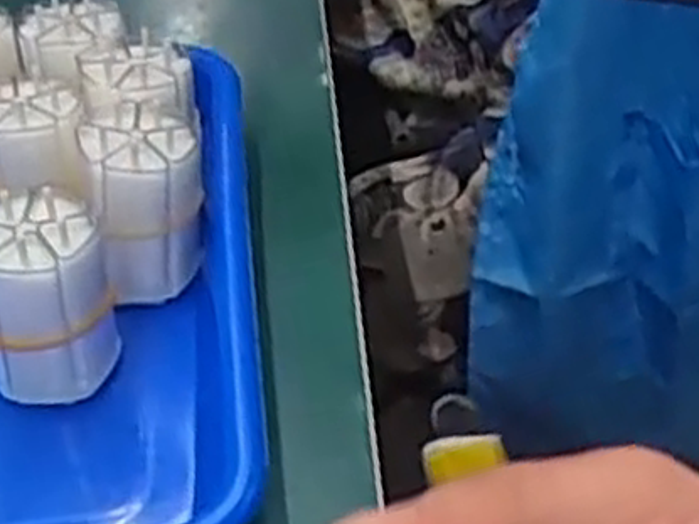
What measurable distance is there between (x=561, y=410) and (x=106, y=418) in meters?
0.486

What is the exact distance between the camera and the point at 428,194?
777 millimetres

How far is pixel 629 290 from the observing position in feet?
2.535

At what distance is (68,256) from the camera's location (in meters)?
0.346

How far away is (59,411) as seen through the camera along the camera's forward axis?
0.378 metres

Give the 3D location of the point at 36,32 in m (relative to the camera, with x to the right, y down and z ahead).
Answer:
(-0.111, -0.081, 0.434)

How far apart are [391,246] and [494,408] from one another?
0.130 metres

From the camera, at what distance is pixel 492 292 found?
2.528 feet

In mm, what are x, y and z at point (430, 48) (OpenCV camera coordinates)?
(61, -162, 917)

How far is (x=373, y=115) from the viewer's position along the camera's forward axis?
3.059 ft

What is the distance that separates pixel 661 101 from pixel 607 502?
1.753ft

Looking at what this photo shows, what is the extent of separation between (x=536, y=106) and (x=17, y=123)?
37.6 cm

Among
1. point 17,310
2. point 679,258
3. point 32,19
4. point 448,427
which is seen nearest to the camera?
point 448,427

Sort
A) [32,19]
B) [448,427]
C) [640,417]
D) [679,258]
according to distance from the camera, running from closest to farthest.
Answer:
[448,427]
[32,19]
[679,258]
[640,417]

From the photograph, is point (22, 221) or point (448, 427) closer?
point (448, 427)

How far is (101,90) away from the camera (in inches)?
15.97

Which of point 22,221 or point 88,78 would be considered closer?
point 22,221

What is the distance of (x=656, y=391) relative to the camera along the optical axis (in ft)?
2.664

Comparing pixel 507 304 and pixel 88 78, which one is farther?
pixel 507 304

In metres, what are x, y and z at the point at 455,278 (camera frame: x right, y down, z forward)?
(0.067, 0.011, 0.766)

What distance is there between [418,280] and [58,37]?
375 mm

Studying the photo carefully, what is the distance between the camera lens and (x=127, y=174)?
0.373 meters

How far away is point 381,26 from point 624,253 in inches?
11.74
